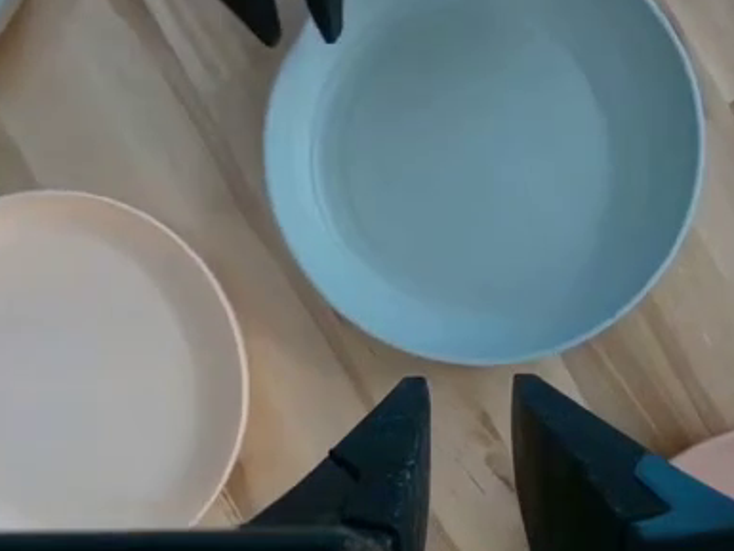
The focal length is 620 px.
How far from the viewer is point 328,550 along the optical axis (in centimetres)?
3.5

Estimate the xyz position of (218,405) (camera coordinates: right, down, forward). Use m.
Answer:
(-0.072, 0.064, 0.306)

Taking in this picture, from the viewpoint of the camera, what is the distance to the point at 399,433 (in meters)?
0.080

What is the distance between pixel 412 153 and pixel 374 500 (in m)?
0.258

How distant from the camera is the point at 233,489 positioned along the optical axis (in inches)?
12.25

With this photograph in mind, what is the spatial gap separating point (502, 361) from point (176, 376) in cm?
16.1

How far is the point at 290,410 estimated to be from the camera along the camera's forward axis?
30.9 centimetres

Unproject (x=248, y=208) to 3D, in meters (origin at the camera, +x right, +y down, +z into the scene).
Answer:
(-0.058, -0.033, 0.315)

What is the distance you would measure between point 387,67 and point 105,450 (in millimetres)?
238

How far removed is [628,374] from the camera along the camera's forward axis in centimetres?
29.1

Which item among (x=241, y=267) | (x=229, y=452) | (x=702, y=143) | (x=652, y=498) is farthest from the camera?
(x=241, y=267)

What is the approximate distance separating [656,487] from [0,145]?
35.6 centimetres

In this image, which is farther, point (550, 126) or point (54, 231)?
point (54, 231)

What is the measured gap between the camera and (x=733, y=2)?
0.290 meters

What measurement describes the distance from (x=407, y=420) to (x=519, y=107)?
0.818 feet

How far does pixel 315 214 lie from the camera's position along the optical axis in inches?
11.95

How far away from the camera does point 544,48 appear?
300 millimetres

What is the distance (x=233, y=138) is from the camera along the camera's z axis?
1.040 ft

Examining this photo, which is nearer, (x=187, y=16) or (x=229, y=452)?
(x=229, y=452)

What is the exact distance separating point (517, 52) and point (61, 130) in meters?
0.233

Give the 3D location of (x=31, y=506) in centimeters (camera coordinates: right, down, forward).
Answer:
(-16.9, 11.7, 31.9)

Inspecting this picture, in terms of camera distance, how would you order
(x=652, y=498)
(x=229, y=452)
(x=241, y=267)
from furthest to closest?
1. (x=241, y=267)
2. (x=229, y=452)
3. (x=652, y=498)

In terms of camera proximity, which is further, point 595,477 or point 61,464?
point 61,464
